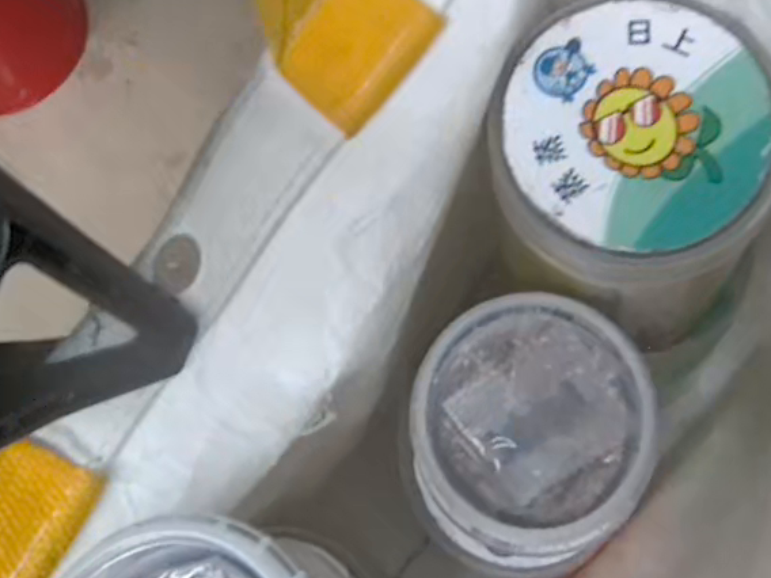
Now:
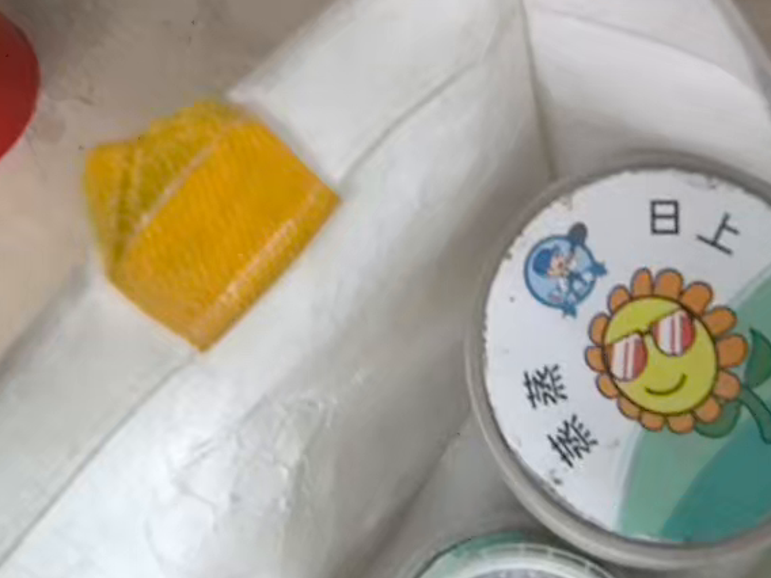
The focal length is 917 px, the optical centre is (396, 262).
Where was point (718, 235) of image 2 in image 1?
[679, 43]
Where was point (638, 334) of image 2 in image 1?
[619, 112]
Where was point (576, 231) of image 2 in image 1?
[572, 43]
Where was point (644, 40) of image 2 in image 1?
out of view
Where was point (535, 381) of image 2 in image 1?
[542, 147]
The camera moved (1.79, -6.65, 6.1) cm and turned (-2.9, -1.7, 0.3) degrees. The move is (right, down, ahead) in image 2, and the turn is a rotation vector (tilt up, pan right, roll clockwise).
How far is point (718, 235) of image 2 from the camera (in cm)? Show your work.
In image 1: (679, 43)
Lens distortion: small, but non-square pixels can throw off triangulation
Estimated depth ≈ 19.8 cm
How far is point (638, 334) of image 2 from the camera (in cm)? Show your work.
In image 1: (619, 112)
Lens distortion: small, but non-square pixels can throw off triangulation
Estimated depth ≈ 19.5 cm
